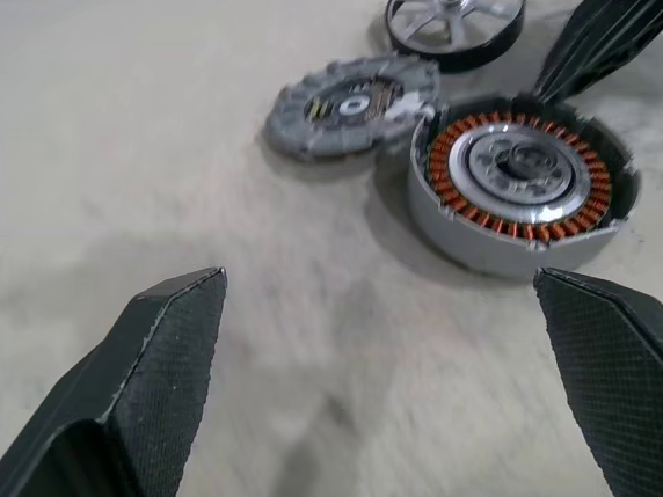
Give me the depth of the black-rimmed spoked rotor at (x=456, y=9).
0.266m.
Tell me how far into the scene the point at (x=577, y=136) sits, measured from the camera.
0.212m.
depth from camera for the point at (x=445, y=242)
0.189m.
the point at (x=138, y=302) or the point at (x=230, y=197) nearer to camera
The point at (x=138, y=302).
Tell me how far into the scene the point at (x=472, y=406) sits, measured from the camera.
0.161m.
Give me the range from the camera to the point at (x=427, y=141).
0.211m.
Depth of the point at (x=335, y=147) from the viewer?
0.208m.
Can you measure the black-rimmed spoked rotor at (x=456, y=9) to the point at (x=577, y=136)?
0.112m.
